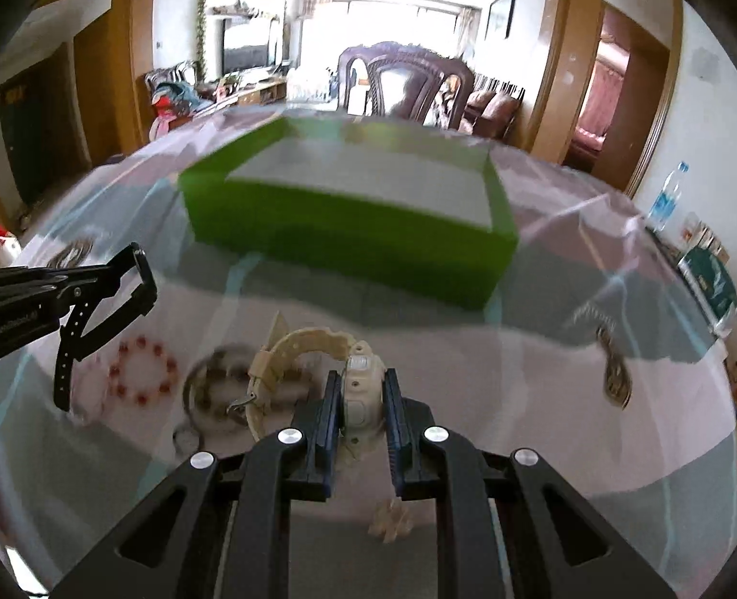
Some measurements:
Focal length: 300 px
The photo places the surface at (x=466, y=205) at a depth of 0.277 m.
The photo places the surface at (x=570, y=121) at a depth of 1.444 m.
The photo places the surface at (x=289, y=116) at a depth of 0.331 m.
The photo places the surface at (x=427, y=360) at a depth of 0.188 m.
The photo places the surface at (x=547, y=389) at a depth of 0.170 m.
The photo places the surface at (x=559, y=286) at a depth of 0.262 m.
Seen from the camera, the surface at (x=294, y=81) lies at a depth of 3.568 m.
